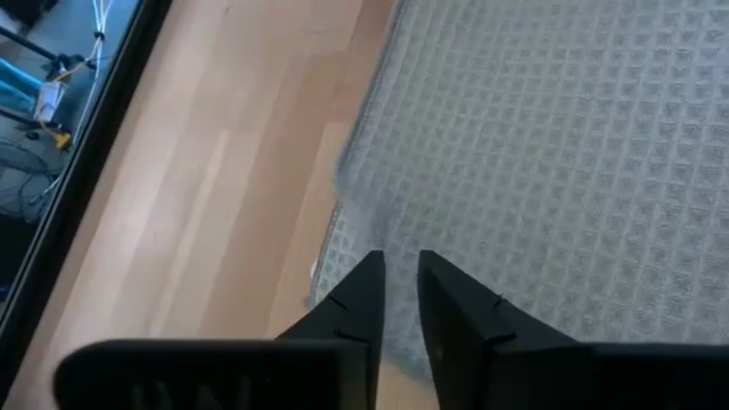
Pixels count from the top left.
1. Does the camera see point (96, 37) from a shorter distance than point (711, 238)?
No
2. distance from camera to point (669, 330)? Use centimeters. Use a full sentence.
The z-distance from the camera to point (669, 330) is 11.3 centimetres.
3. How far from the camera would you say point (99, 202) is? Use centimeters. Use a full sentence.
Looking through the camera, point (99, 202) is about 31.0 centimetres away.
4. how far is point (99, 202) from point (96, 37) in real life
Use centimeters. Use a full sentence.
Measured point to point, point (96, 37) and point (99, 202) are 322.8 centimetres apart.
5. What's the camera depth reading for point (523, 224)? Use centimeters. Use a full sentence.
Point (523, 224) is at a depth of 14.3 centimetres.
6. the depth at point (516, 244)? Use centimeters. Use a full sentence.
From the viewpoint of this photo, point (516, 244) is 14.3 centimetres away.
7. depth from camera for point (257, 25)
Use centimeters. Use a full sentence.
From the lens, point (257, 25) is about 27.5 centimetres away.
